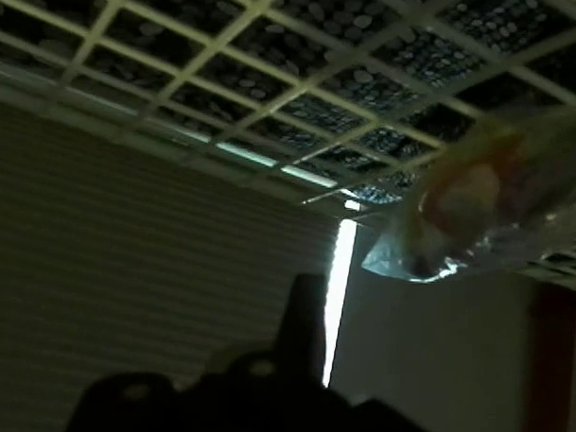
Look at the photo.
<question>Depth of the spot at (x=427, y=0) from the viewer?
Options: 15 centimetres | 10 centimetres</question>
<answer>15 centimetres</answer>
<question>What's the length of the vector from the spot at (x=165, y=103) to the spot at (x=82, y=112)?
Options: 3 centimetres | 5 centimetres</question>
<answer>5 centimetres</answer>
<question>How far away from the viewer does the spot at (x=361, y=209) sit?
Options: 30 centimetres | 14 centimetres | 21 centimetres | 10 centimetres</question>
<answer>30 centimetres</answer>
